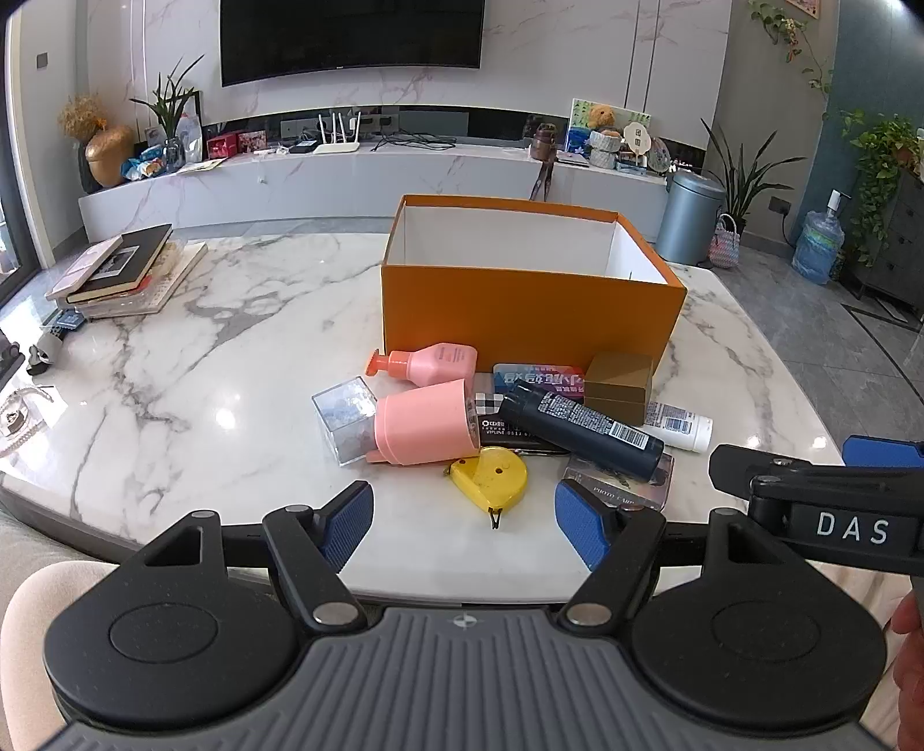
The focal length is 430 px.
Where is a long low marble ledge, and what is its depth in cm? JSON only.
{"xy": [364, 183], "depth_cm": 166.1}
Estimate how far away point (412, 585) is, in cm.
27.1
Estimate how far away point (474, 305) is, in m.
0.385
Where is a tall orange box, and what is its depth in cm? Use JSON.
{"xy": [514, 280], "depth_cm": 36.7}
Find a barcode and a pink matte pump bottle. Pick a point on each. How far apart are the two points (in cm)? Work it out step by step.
Barcode: at (627, 434), depth: about 31.1 cm
Pink matte pump bottle: at (440, 363), depth: about 38.3 cm
Difference across the image: about 15.5 cm
Depth difference = 38.3 - 31.1 = 7.2 cm
Straight-line distance = sqrt(difference across the image^2 + depth difference^2) = sqrt(15.5^2 + 7.2^2) = 17.1 cm
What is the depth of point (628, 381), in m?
0.360
